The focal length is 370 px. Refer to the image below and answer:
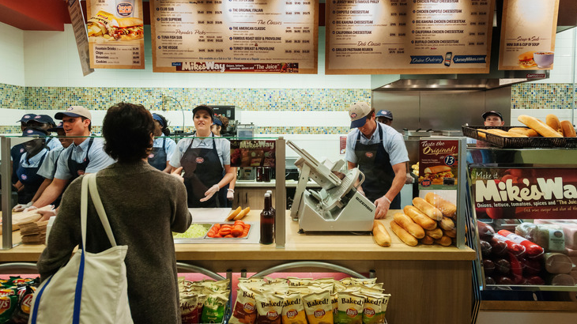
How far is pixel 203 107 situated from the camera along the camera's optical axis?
3643 millimetres

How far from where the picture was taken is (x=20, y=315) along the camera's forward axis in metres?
1.75

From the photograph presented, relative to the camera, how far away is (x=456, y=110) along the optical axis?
5844mm

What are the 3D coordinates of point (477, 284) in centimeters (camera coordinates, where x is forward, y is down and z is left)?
(196, 65, -100)

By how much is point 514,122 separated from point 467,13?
338 centimetres

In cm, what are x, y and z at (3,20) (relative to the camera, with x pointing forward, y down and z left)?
(494, -190, 381)

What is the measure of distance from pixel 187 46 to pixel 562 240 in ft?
9.42

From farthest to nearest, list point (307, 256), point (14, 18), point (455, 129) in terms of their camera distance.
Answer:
point (455, 129), point (14, 18), point (307, 256)

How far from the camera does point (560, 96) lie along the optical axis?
552cm

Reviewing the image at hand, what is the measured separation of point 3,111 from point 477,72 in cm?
591

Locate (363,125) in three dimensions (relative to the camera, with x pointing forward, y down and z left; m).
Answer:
(3.14, -0.31, -0.64)

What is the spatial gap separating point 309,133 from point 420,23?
9.97 feet

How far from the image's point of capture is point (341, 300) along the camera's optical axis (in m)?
1.74

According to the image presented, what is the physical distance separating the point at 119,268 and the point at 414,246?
1.46 meters

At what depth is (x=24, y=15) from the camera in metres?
4.66

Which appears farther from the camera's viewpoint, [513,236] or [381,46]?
[381,46]

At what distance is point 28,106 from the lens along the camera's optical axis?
5578 millimetres

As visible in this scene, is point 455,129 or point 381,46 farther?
point 455,129

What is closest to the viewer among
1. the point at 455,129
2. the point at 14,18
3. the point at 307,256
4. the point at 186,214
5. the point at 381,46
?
the point at 186,214

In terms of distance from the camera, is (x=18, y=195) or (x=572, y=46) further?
(x=572, y=46)

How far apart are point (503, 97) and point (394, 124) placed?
1.65 m

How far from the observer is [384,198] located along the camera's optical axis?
2.61 meters

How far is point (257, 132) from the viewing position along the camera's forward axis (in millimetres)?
5879
